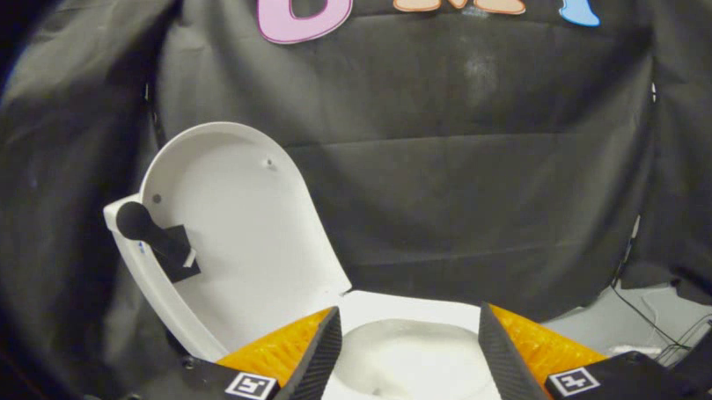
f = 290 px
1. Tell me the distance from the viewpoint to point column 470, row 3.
20.1 inches
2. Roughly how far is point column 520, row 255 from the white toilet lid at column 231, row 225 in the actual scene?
29.9 inches
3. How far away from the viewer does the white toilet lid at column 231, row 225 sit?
17.3 inches
